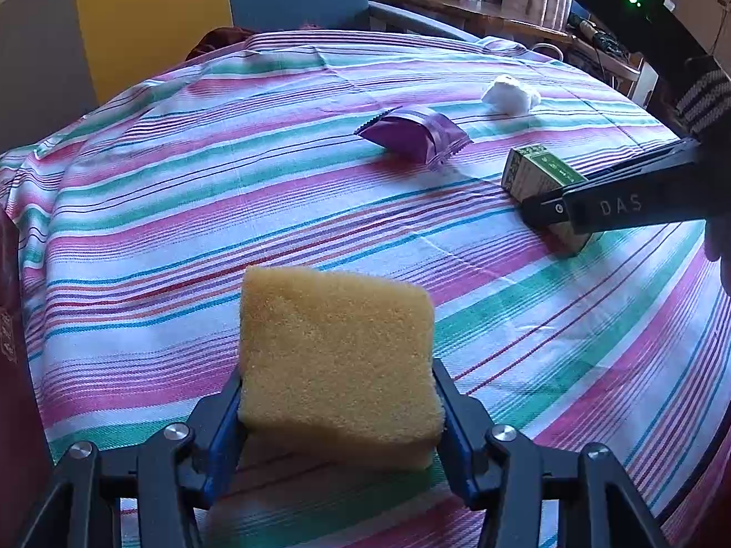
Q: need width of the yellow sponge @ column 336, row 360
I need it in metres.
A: 0.056 metres, roughly.
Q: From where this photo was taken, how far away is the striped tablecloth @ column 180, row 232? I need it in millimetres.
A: Its depth is about 170 millimetres.
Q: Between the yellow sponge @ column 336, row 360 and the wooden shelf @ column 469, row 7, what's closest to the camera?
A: It looks like the yellow sponge is nearer.
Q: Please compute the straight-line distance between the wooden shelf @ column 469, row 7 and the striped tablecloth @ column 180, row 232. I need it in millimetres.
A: Somewhere around 1014 millimetres.
